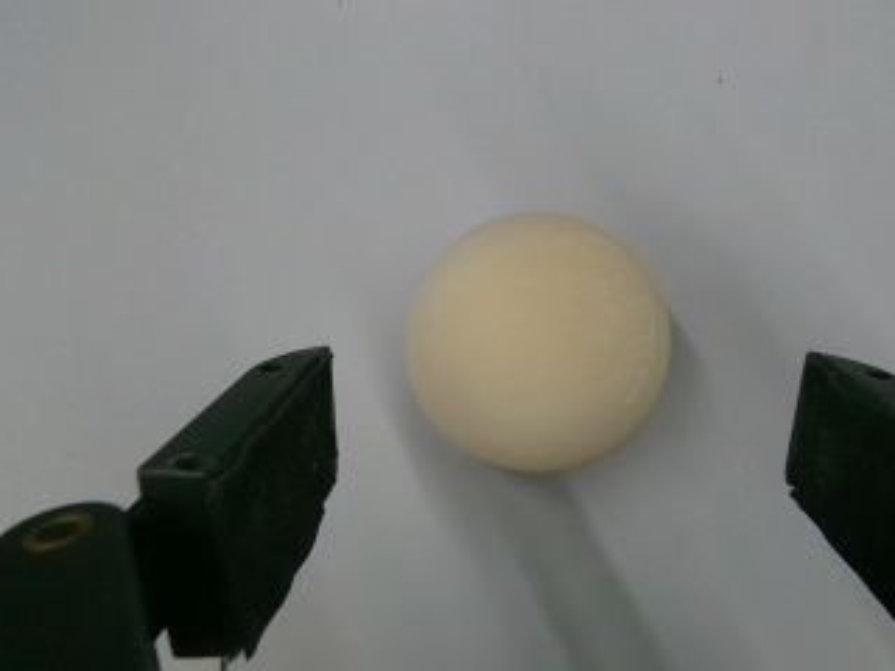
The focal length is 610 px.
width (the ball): 6.7 cm
